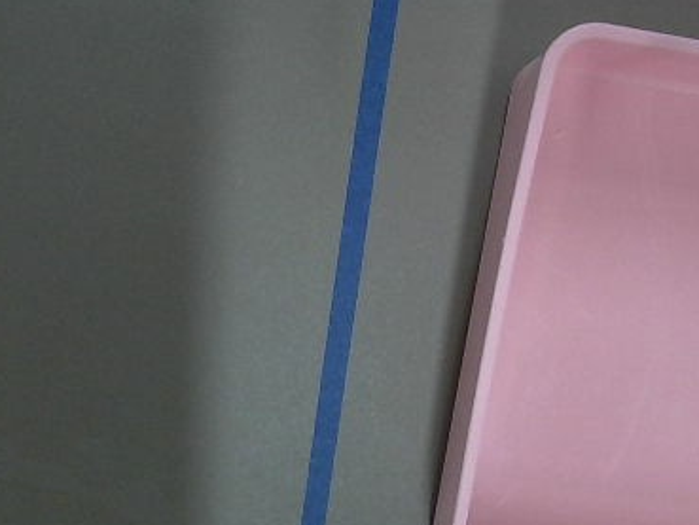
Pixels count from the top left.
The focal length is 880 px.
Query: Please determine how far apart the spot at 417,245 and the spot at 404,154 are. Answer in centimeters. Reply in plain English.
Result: Straight-line distance, the spot at 417,245 to the spot at 404,154: 3.7 cm.
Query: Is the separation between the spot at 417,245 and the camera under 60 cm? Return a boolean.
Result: true
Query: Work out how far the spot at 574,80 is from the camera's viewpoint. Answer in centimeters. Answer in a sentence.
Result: The camera sees the spot at 574,80 at a depth of 33.3 cm.
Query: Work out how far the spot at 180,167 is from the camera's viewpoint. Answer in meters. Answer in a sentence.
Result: The spot at 180,167 has a depth from the camera of 0.348 m.
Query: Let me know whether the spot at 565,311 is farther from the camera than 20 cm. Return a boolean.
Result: true
